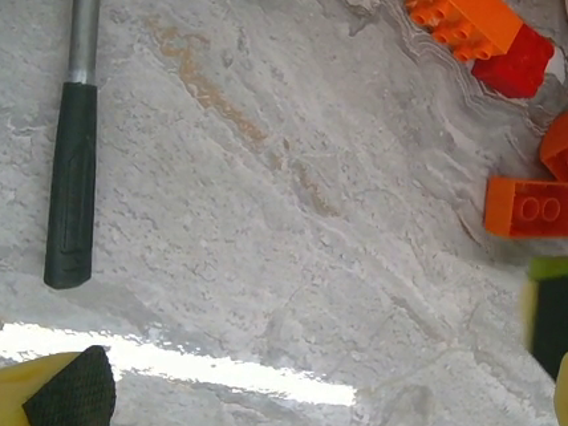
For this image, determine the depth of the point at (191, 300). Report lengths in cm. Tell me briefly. Maybe 24cm.
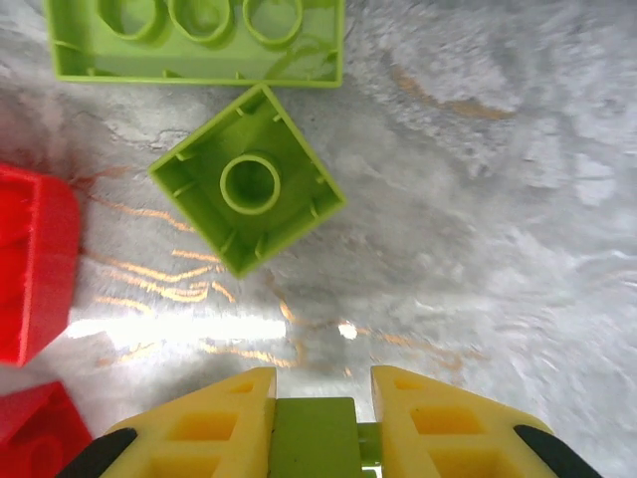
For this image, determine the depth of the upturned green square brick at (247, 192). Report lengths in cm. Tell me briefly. Maybe 10cm.
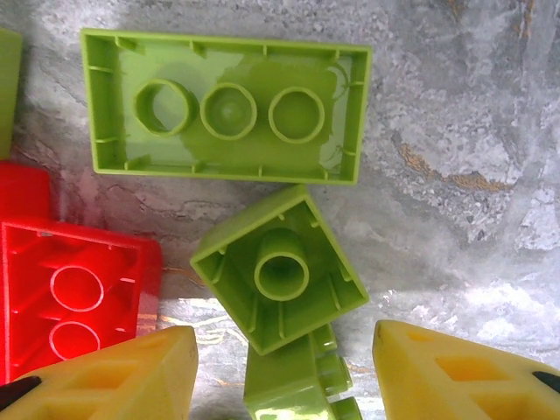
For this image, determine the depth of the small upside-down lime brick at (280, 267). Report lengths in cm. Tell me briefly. Maybe 9cm.
